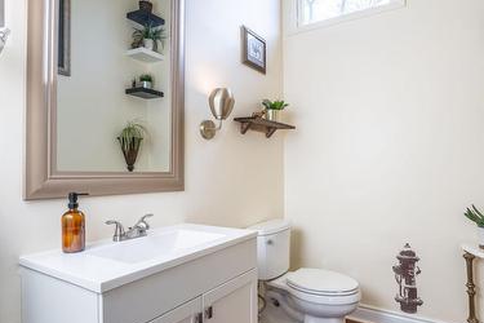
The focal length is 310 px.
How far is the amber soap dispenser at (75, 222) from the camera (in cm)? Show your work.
Endpoints: (74, 191), (72, 253)
Real size: about 21.0 cm
Size in pixels = sqrt((74 - 72)^2 + (253 - 191)^2) = 62 px
Distance from the camera = focal length * real size / size in pixels = 310 * 21.0 / 62 = 105.0 cm
